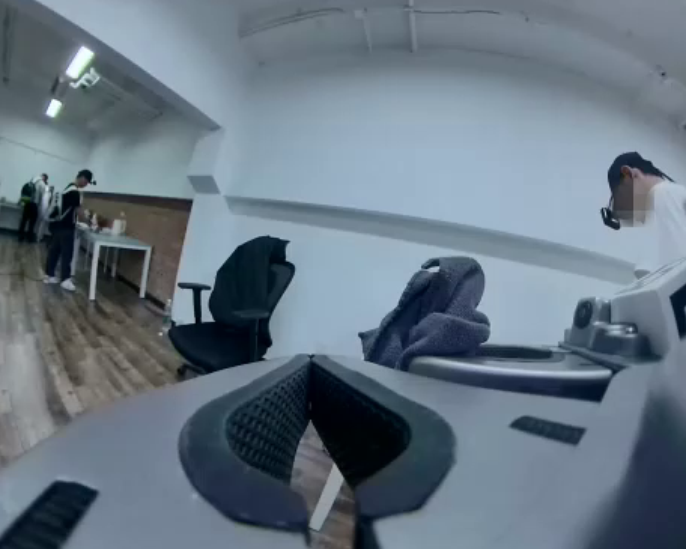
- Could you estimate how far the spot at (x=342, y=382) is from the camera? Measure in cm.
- The camera is 9.6 centimetres from the spot at (x=342, y=382).
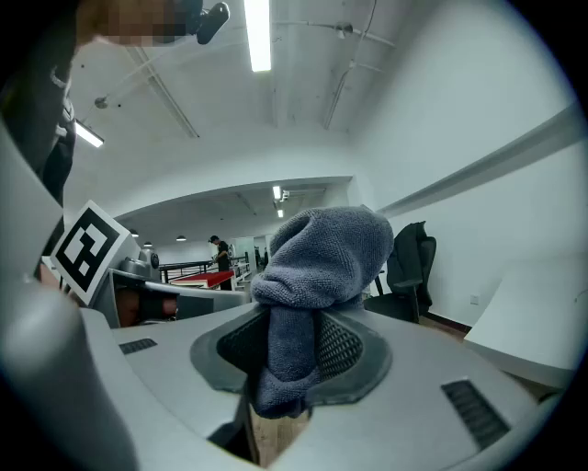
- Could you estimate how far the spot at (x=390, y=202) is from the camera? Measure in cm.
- The camera is 159.4 centimetres from the spot at (x=390, y=202).
